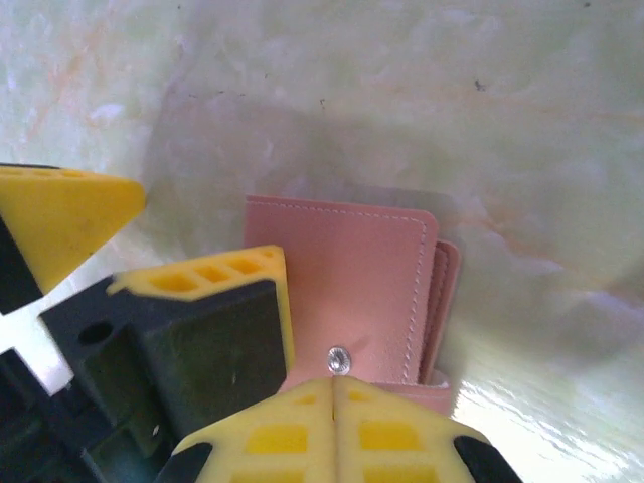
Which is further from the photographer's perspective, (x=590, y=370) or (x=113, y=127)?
(x=113, y=127)

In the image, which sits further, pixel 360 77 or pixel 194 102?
pixel 194 102

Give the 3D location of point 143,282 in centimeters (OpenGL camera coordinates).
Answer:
(-4.1, -0.9, -8.8)

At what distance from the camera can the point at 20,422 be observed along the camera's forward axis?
0.08 m

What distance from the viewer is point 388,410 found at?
0.240ft

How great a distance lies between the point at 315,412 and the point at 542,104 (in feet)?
0.32

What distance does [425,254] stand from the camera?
4.58 inches

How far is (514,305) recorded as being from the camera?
11.4 centimetres

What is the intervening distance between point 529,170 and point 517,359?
0.181 feet

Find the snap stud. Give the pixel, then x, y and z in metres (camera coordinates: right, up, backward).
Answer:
[339, 356], at (0.005, -0.038, -0.131)

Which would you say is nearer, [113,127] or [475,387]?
[475,387]

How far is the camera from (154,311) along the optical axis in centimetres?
7.8

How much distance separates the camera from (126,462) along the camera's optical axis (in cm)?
8.2

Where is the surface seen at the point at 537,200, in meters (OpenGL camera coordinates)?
(0.060, 0.012, -0.109)

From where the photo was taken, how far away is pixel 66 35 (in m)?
0.22

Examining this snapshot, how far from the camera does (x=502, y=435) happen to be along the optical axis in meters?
0.12

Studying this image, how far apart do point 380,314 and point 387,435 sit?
2.11 inches

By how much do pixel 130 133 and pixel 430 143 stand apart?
0.15 metres
